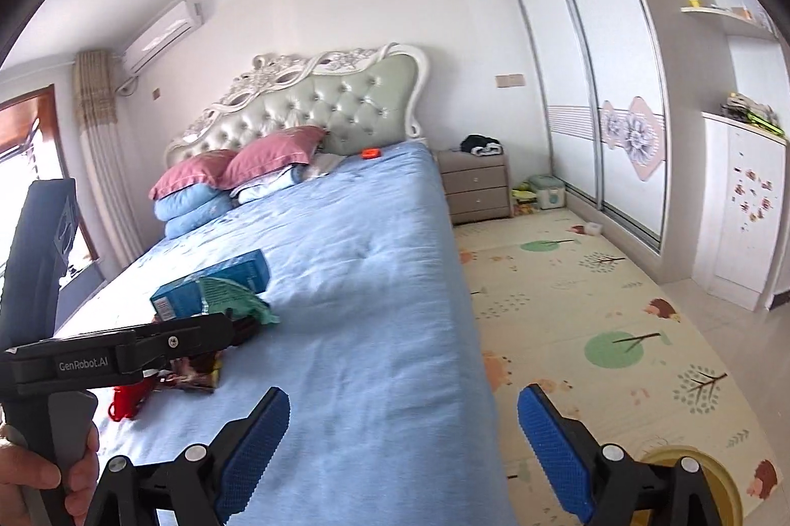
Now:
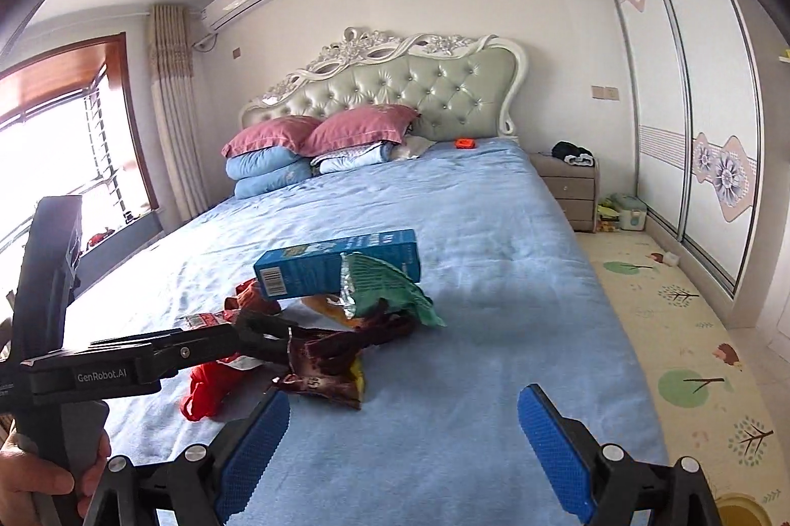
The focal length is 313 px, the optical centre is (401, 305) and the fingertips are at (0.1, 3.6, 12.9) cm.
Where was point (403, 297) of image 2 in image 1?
[247, 305]
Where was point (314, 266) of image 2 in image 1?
[189, 292]
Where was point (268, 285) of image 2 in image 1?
[162, 312]
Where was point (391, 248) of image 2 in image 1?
[237, 267]
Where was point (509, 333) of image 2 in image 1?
[334, 320]
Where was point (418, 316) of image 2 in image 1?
[259, 318]
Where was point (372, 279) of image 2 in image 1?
[221, 294]
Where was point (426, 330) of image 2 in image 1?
[266, 328]
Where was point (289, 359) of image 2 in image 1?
[172, 363]
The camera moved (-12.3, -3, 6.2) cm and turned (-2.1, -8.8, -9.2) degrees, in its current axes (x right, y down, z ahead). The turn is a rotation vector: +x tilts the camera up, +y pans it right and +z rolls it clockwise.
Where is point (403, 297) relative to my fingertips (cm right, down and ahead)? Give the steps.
In image 1: (247, 305)
Lens distortion: too large to triangulate
Depth ≈ 27.6 cm
Right of the camera = (x − centre x) × depth / focal length = (403 − 401) × 27.6 / 313 = 0.2 cm
Down from the camera = (y − centre y) × depth / focal length = (297 − 305) × 27.6 / 313 = -0.7 cm
Offset = (right, down, depth) − fingertips = (0.2, -0.7, 27.6) − (0.1, 3.6, 12.9) = (0.1, -4.3, 14.7) cm
Between the fingers? no
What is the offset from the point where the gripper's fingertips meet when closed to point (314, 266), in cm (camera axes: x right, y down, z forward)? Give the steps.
In image 1: (189, 292)
Lens distortion: too large to triangulate
Depth ≈ 30.6 cm
Right of the camera ≈ -8.8 cm
Down from the camera ≈ -3.9 cm
Offset = (right, down, depth) − fingertips = (-8.8, -3.9, 30.6) − (0.1, 3.6, 12.9) = (-8.9, -7.5, 17.7) cm
Between the fingers? no
